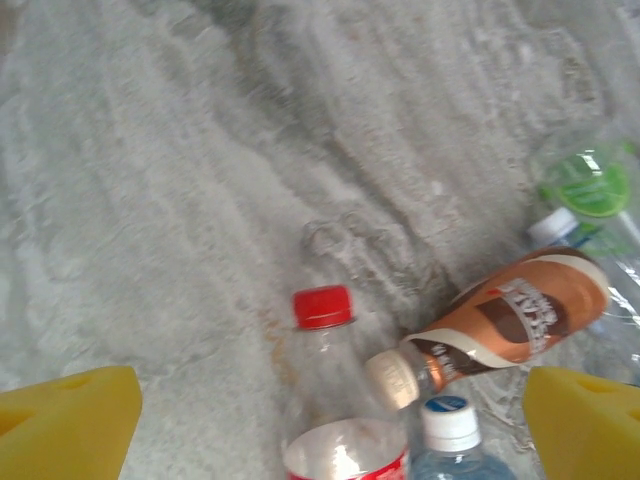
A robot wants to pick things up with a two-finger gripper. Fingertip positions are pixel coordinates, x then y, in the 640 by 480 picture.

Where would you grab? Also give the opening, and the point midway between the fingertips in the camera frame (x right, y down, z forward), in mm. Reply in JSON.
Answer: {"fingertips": [[300, 268], [315, 343]], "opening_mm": 42, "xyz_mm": [-9, 36, 216]}

